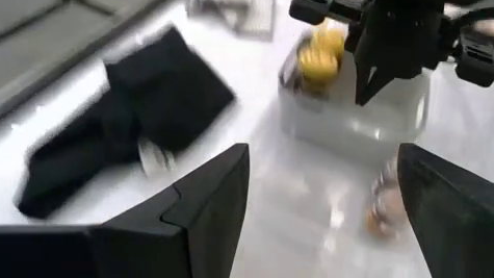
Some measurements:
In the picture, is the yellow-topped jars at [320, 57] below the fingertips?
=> No.
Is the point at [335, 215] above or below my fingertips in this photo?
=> In the photo, the point at [335, 215] is below the fingertips.
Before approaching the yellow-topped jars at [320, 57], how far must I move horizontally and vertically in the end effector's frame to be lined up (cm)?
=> In the gripper's frame, pointing the fingers straight at the yellow-topped jars at [320, 57] calls for a shift of 1.8 cm right and 3.7 cm down.
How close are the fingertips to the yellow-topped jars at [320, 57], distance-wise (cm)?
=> The fingertips are 32.0 cm from the yellow-topped jars at [320, 57].
